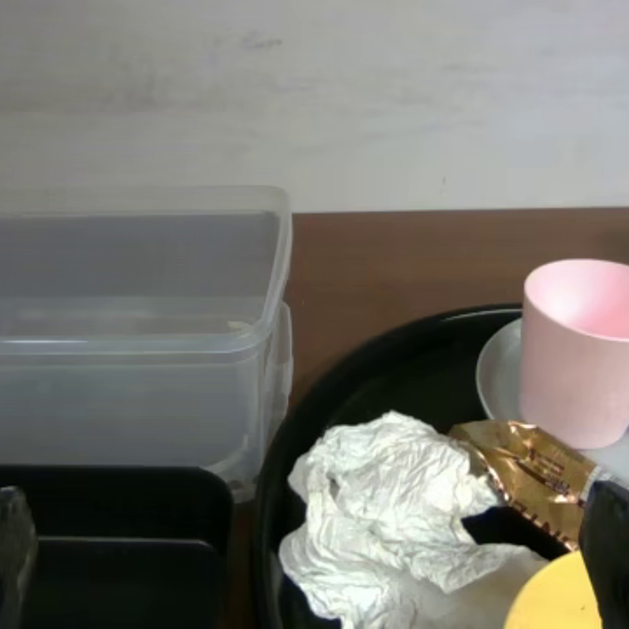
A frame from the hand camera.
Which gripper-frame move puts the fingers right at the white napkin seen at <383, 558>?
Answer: right 3.1 centimetres, down 12.6 centimetres, forward 10.0 centimetres
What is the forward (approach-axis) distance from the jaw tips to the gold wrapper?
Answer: 13.4 centimetres
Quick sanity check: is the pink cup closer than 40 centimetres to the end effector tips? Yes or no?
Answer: yes
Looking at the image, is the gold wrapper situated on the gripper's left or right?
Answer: right
